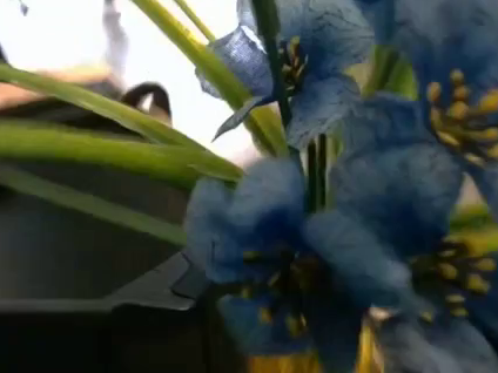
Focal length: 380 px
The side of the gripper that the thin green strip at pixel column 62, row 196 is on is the left.
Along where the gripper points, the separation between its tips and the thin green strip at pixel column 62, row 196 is 249 millimetres.
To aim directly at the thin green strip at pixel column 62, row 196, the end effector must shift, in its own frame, down.
